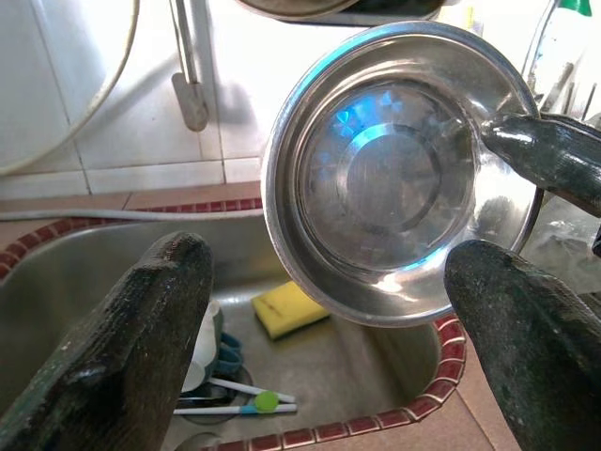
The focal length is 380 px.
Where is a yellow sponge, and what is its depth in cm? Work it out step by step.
Location: (290, 310)
Endpoints: (280, 285), (298, 328)
Span in pixels = √((298 − 280)² + (328 − 285)²) = 47 px
Real span ≈ 6.8 cm
Depth = focal length × real span / span in pixels = 380 × 6.8 / 47 = 55.0 cm
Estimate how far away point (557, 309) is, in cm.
6.8
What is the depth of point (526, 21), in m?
0.545
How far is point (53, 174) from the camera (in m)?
0.514
